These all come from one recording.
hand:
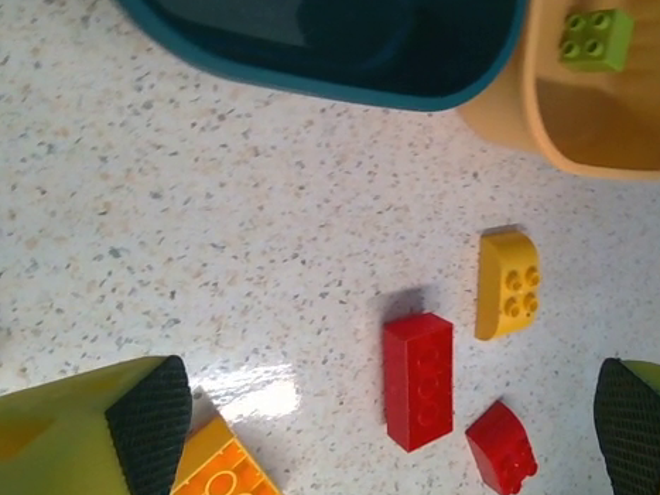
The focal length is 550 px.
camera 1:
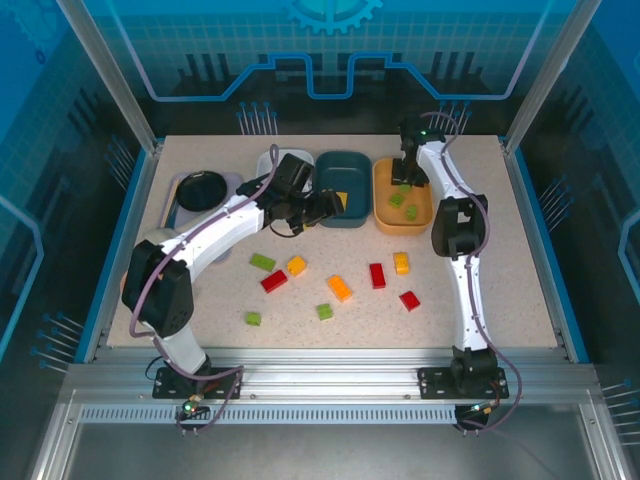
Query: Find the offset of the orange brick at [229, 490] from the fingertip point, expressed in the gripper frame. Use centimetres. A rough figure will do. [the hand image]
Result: 7 left, 14 down, 8 forward
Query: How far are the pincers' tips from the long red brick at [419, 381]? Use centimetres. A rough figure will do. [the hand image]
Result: 20
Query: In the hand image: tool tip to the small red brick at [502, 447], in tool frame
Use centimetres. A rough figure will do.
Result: 7 right, 22 down, 16 forward
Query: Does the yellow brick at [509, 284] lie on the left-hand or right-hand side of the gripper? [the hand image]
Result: right
